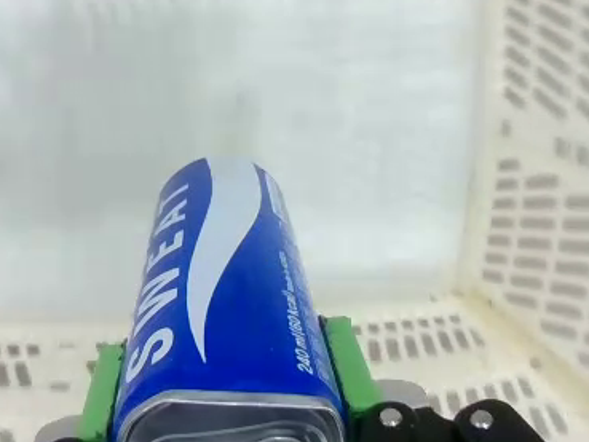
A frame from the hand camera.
In this photo, of the blue can at 219,294 and pixel 23,319, the more distant one is pixel 23,319.
Pixel 213,61 lies at roughly 0.30 metres from the camera.
In camera coordinates, pixel 588,321 has a depth of 0.26 metres.
Pixel 193,311 is at a depth of 0.12 metres.
The camera sees pixel 345,407 at a depth of 0.11 metres.
